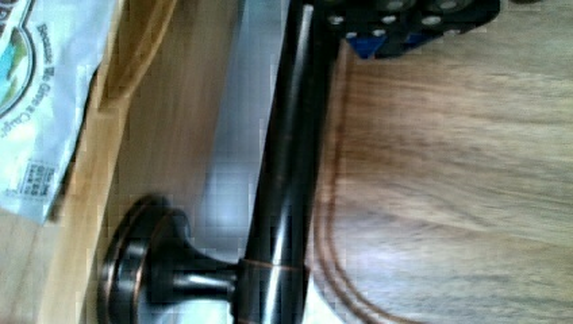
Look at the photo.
> the camera and point (225, 253) less than 10 centimetres apart? True or false?
false
> the depth at point (415, 212)?
21 centimetres
> Estimate the real-world distance between point (439, 234) and point (241, 159).
11 centimetres
> Does point (420, 288) sit beyond the 40 centimetres mark from the camera? True or false?
false
> Estimate how far from the lens point (439, 234) is.
21 centimetres
